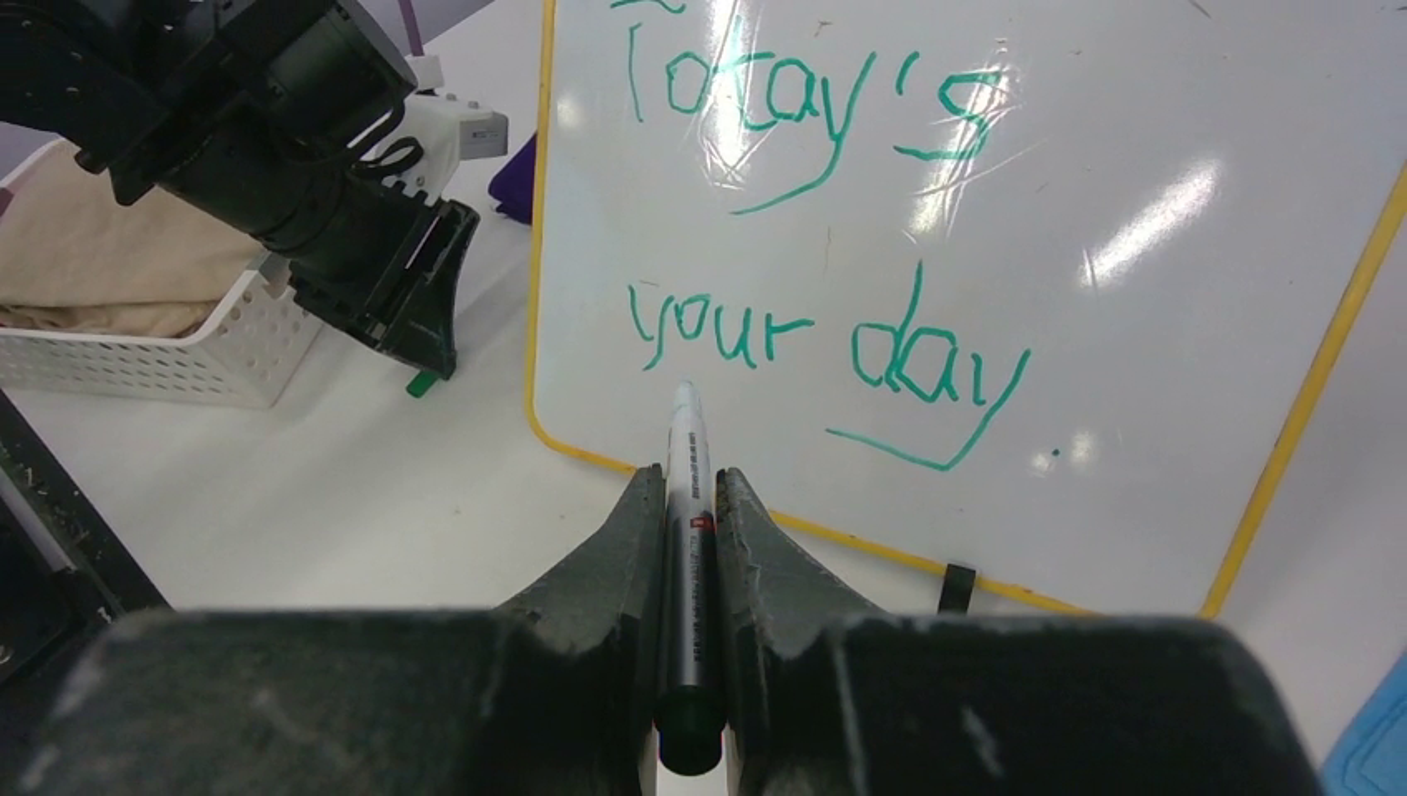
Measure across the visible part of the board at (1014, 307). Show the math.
Real size ≈ 35.0 cm
Endpoints: (531, 307), (1358, 307)
Size in pixels = 1358 - 531 = 827 px
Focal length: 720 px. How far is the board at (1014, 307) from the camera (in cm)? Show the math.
Distance from the camera = focal length · real size / size in pixels = 720 · 35.0 / 827 = 30.5 cm
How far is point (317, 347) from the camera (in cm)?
52.7
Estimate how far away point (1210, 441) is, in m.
0.28
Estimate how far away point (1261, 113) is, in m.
0.25
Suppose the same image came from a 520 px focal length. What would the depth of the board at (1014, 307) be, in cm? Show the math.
Distance from the camera = focal length · real size / size in pixels = 520 · 35.0 / 827 = 22.0 cm
